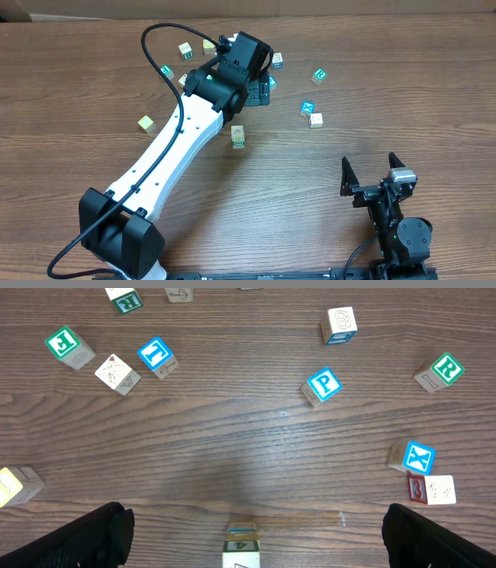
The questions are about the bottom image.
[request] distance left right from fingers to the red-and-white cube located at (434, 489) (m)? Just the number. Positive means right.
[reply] 0.197
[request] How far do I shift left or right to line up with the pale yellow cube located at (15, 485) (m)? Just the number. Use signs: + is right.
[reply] -0.237
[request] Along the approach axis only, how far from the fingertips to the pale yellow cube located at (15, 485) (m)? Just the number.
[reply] 0.132
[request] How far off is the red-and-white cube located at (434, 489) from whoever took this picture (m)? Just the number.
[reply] 0.265
